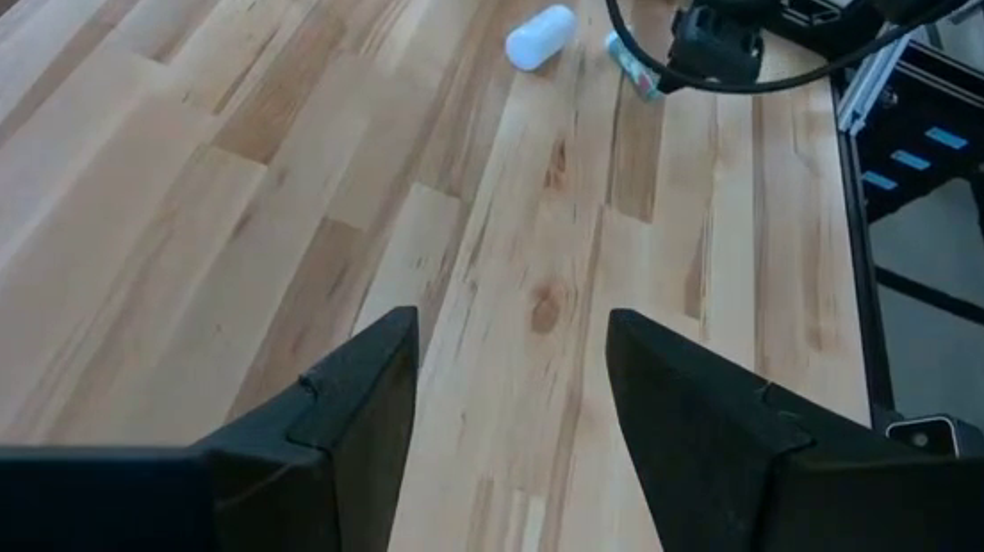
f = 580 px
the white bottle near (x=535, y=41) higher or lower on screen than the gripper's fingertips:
Higher.
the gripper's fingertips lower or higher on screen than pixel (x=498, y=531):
Higher.
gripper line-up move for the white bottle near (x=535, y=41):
4.0cm right, 4.4cm up.
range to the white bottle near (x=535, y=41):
45.6cm.
